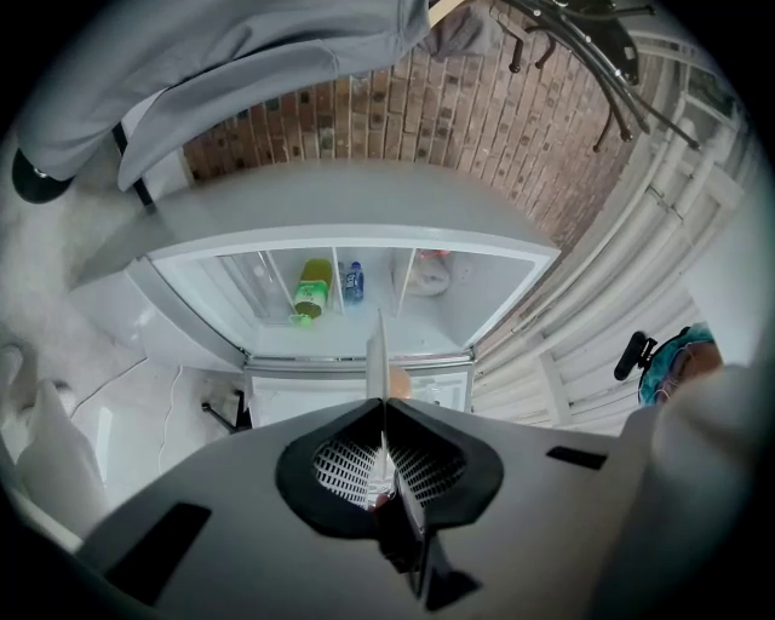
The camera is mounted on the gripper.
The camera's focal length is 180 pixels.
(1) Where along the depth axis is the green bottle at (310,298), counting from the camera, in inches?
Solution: 22.5 inches
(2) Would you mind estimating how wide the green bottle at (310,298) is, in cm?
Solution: 11.1 centimetres
